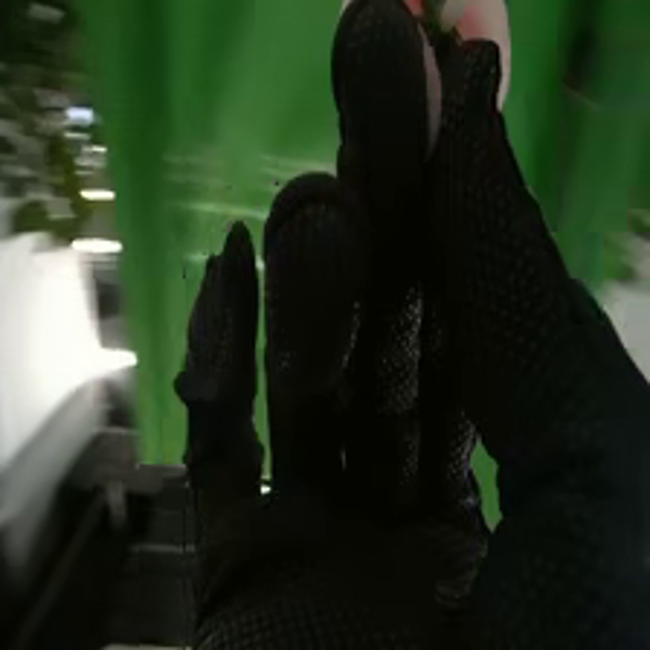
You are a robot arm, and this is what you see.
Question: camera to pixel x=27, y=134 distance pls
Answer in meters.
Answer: 2.174 m

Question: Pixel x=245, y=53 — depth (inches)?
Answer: 40.3 in

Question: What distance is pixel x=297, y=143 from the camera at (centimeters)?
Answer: 110.0 cm

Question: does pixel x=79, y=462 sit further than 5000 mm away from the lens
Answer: No

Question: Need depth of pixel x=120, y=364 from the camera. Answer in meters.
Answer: 3.253 m

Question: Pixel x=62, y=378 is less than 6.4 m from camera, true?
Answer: Yes

